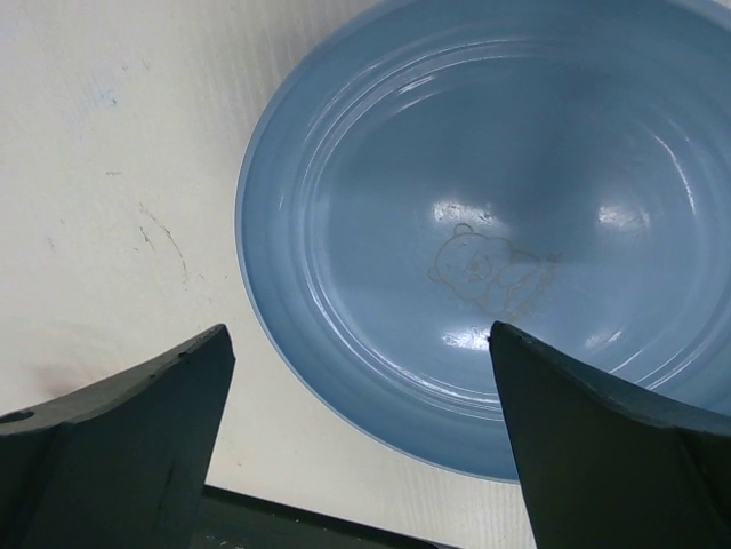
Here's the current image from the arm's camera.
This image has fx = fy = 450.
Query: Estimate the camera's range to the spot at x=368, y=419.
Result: 217mm
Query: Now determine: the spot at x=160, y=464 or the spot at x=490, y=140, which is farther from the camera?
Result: The spot at x=490, y=140
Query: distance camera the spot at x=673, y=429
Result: 62mm
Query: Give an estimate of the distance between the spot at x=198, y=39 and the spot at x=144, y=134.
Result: 54mm
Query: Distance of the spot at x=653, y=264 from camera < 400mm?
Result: Yes
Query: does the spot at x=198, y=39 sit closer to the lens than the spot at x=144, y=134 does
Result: Yes
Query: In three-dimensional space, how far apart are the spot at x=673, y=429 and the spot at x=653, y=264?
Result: 109mm
